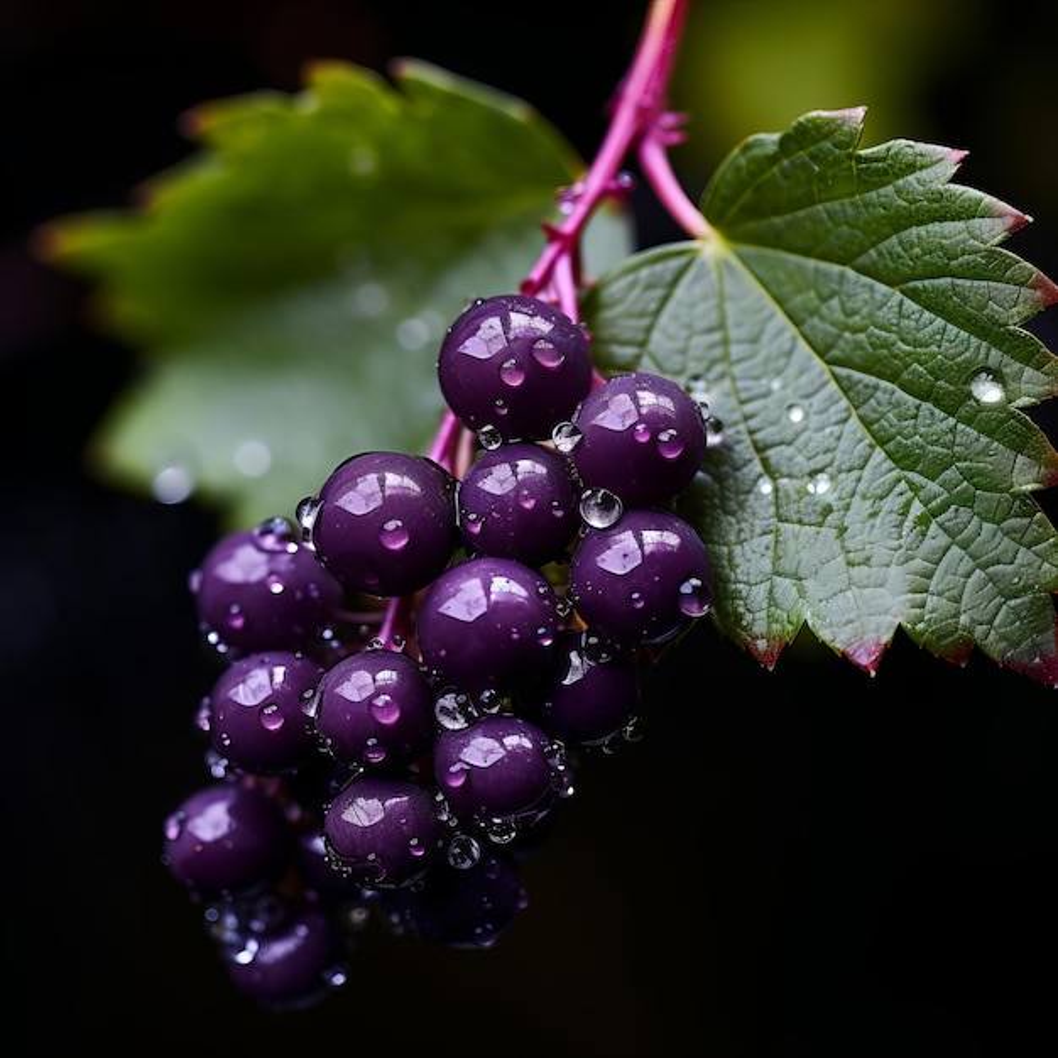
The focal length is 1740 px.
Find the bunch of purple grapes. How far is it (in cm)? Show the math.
Position in the image: (436, 654)
Endpoints: (234, 979), (619, 376)
Apparent size = sqrt((619 - 234)**2 + (979 - 376)**2) = 715 px
Actual size ~ 6.4 cm
Distance from the camera = focal length * actual size / apparent size = 1740 * 6.4 / 715 = 15.6 cm
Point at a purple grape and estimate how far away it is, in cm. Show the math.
Position in the image: (384, 523)
Endpoints: (303, 533), (455, 511)
Apparent size = sqrt((455 - 303)**2 + (533 - 511)**2) = 154 px
Actual size ~ 1.4 cm
Distance from the camera = focal length * actual size / apparent size = 1740 * 1.4 / 154 = 15.8 cm
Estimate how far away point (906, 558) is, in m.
0.166
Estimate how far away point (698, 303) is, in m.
0.188
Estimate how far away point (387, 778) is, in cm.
15.5
